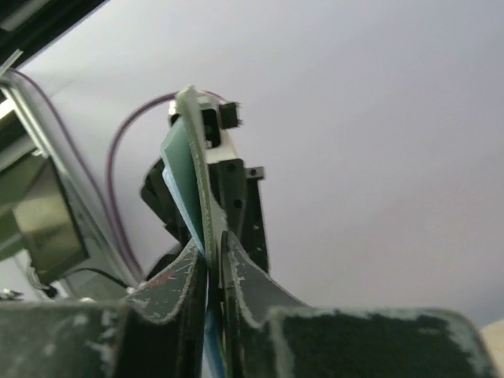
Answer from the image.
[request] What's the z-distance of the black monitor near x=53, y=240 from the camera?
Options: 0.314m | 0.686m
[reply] 0.686m
